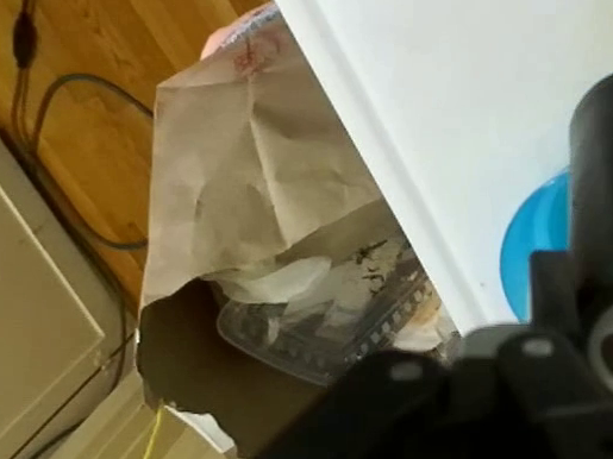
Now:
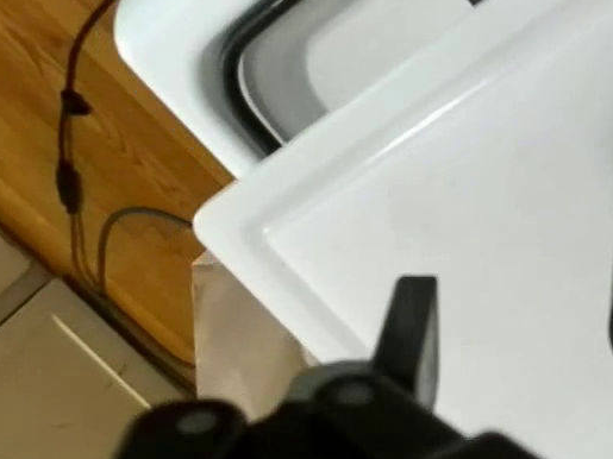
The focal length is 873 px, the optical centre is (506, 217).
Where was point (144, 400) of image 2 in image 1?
[54, 263]
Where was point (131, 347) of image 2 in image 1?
[50, 211]
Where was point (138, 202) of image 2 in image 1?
[89, 70]
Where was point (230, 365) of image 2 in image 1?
[188, 150]
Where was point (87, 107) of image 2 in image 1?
out of view
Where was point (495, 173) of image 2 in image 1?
out of view
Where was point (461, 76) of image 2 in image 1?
out of view
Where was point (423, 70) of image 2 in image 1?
out of view
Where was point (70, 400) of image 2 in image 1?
out of view
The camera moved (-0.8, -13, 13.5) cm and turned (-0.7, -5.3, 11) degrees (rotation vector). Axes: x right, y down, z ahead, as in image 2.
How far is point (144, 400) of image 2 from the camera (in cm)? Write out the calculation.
Match in image 1: (54, 263)
Lens distortion: small
With the camera's turn undone = (54, 263) rotated by (0.7, 5.3, -11) degrees = (167, 325)
Parallax in y = 325 - 400 = -75 px
Pixels from centre = 325 - 217 = 108 px
Depth = (focal length * move down - pixels from centre * move ahead) / parallax = (873 * (-13) - 108 * 13.5) / (-75) = (-11349 - 1458) / (-75) = -12807 / (-75) = 170.8 cm
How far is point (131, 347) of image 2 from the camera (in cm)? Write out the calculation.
Match in image 1: (50, 211)
Lens distortion: small
With the camera's turn undone = (50, 211) rotated by (0.7, 5.3, -11) degrees = (154, 277)
Parallax in y = 277 - 347 = -70 px
Pixels from centre = 277 - 217 = 60 px
Depth = (focal length * move down - pixels from centre * move ahead) / parallax = (873 * (-13) - 60 * 13.5) / (-70) = (-11349 - 810) / (-70) = -12159 / (-70) = 173.7 cm
